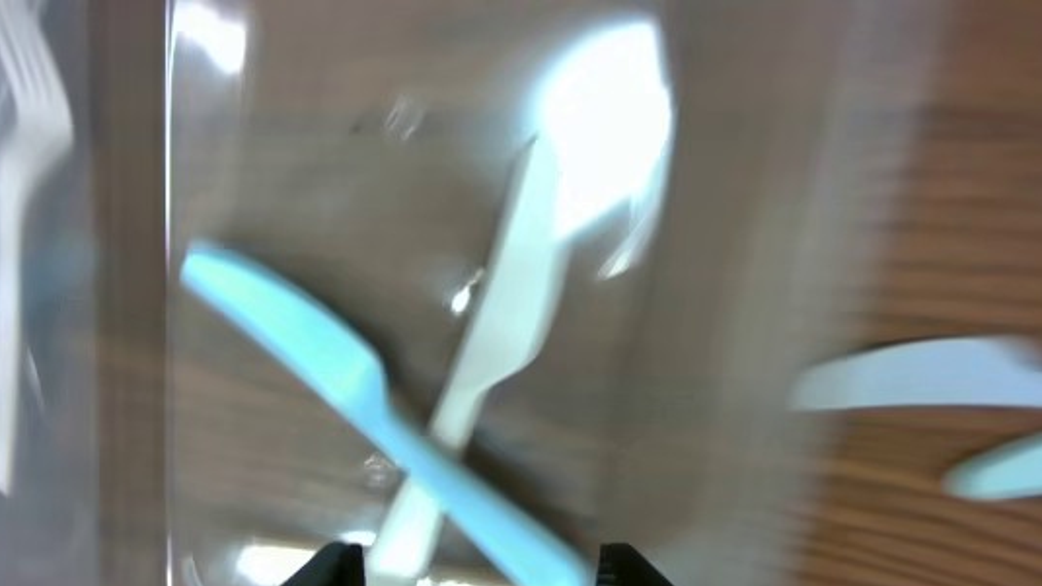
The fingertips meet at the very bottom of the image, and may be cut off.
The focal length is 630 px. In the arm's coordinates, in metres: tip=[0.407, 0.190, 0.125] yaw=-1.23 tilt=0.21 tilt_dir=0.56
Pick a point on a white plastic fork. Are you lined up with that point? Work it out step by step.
White plastic fork: at (37, 143)
Spot straight below the gripper: (486, 370)
Gap right in the picture: about -0.146 m
Gap up in the picture: about 0.073 m
Picture right, in the arm's axes = (cos(yaw), sin(yaw)) = (cos(-1.23), sin(-1.23)) = (0.334, -0.942)
Picture up, in the arm's axes = (-sin(yaw), cos(yaw)) = (0.942, 0.334)
Move = gap right * picture right + gap up * picture up = -0.146 * (0.334, -0.942) + 0.073 * (0.942, 0.334) = (0.020, 0.162) m
Goal = tip + move = (0.407, 0.190) + (0.020, 0.162) = (0.427, 0.352) m
Length of the move = sqrt(0.020^2 + 0.162^2) = 0.163 m
Lined up (within 0.02 m)? 0.163 >= 0.02, so no
